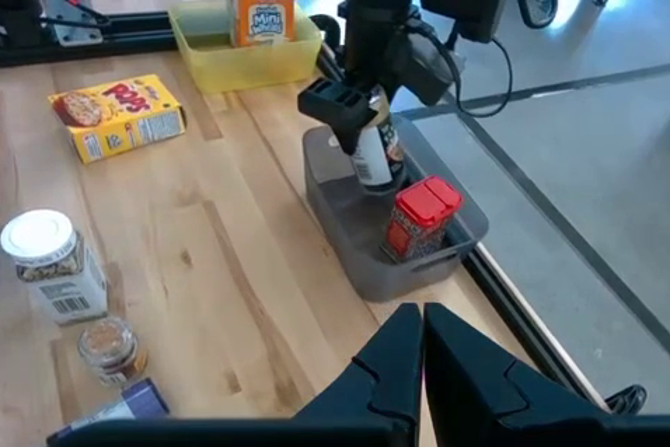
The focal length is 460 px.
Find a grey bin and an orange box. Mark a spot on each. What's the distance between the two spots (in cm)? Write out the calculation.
Grey bin: at (351, 210), depth ≈ 54.6 cm
Orange box: at (251, 21), depth ≈ 59.9 cm
Offset in the image plane ≈ 28.9 cm
Depth offset = 59.9 - 54.6 = 5.3 cm
Straight-line distance = √(offset in the image plane² + depth offset²) = √(28.9² + 5.3²) = 29.4 cm
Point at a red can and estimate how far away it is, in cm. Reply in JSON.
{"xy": [428, 201], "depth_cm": 46.2}
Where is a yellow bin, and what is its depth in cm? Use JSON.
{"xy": [229, 69], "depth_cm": 60.2}
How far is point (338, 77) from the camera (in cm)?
68.1
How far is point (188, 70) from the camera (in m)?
0.622
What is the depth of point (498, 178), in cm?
197.8
